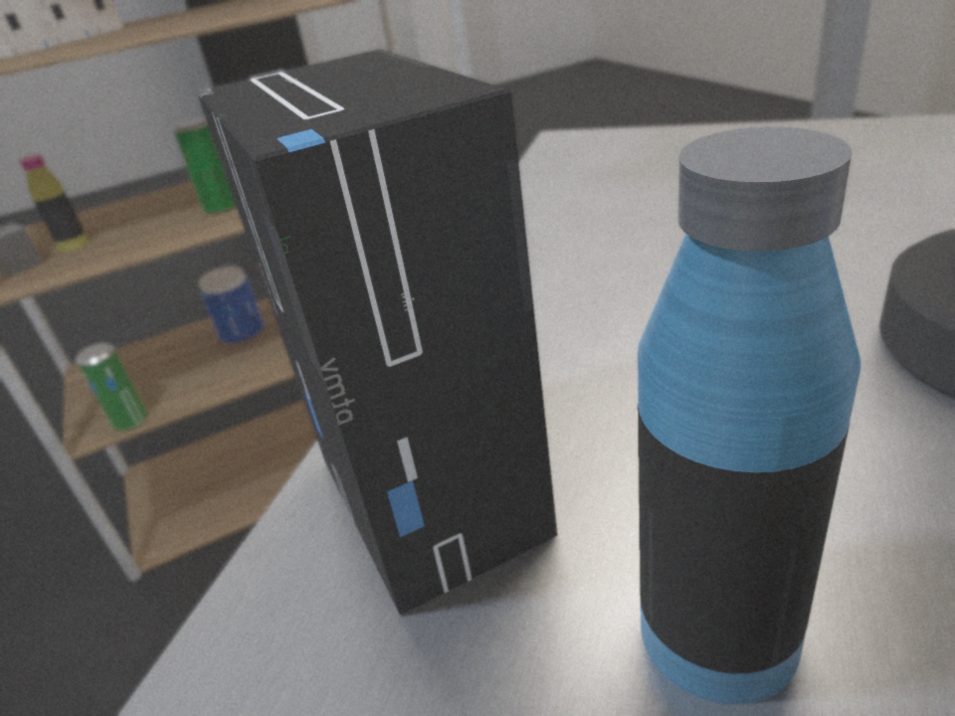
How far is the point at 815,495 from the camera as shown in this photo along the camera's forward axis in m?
0.153

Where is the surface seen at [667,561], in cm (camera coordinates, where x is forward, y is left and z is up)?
(17.6, -4.8, -5.1)

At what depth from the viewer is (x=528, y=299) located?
196 millimetres

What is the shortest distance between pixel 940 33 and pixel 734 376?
2.787 metres

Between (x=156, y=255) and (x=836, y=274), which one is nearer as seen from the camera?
(x=836, y=274)

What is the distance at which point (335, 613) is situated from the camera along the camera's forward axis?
9.35 inches

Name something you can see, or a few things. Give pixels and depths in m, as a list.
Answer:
- bottle (743, 411): 0.138 m

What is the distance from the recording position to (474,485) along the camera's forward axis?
8.66 inches

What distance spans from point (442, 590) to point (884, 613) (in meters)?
0.137

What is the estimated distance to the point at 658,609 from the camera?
7.49 inches

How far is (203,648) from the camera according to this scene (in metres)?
0.233

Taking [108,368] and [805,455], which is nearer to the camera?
[805,455]

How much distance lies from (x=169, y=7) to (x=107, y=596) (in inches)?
104.74

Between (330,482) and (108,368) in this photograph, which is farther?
(108,368)

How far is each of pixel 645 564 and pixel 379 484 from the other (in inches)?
3.04

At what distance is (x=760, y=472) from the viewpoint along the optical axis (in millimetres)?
145

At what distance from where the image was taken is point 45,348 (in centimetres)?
192.8

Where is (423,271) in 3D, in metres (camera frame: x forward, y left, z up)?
(0.177, 0.014, 0.022)
